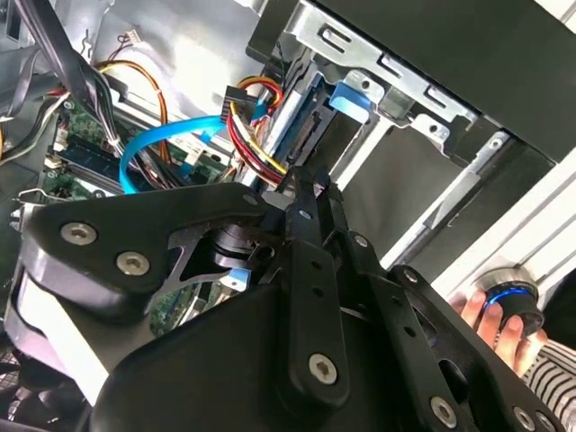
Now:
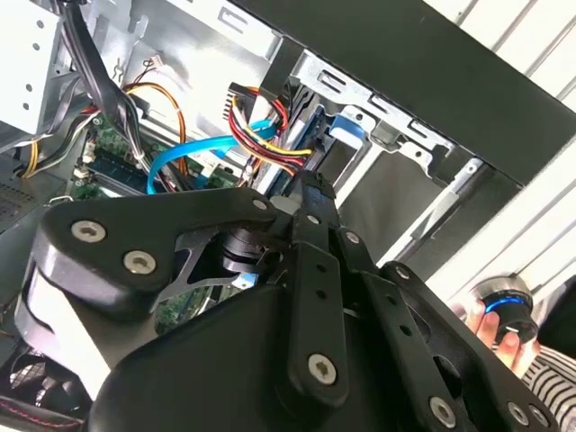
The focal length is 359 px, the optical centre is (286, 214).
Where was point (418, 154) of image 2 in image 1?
[433, 129]
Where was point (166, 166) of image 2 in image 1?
[144, 152]
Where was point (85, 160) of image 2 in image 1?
[56, 148]
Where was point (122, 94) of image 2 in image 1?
[93, 71]
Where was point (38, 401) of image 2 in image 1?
[11, 414]
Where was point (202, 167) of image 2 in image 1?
[186, 154]
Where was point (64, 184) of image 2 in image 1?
[36, 175]
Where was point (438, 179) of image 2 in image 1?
[458, 157]
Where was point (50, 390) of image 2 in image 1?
[25, 401]
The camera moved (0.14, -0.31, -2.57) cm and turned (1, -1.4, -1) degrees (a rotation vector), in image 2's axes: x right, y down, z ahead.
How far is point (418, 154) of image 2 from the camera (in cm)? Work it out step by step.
In image 1: (433, 129)
Lens distortion: small
Without the rotation = (433, 129) rotated by (-1, 1.4, 1) degrees = (444, 137)
Parallax in x = 444 - 418 = 26 px
Pixels from centre = 444 - 286 = 158 px
Depth = (focal length * move right - pixels from centre * move ahead) / parallax = (359 * 0.14 - 158 * (-2.57)) / 26 = (50.26 - (-406.06)) / 26 = 456.32 / 26 = 17.6 cm
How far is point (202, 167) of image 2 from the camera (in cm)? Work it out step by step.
In image 1: (186, 154)
Lens distortion: small
Without the rotation = (186, 154) rotated by (-1, 1.4, 1) degrees = (197, 159)
Parallax in y = 159 - 167 = -8 px, too small to triangulate
Depth: about 30.3 cm
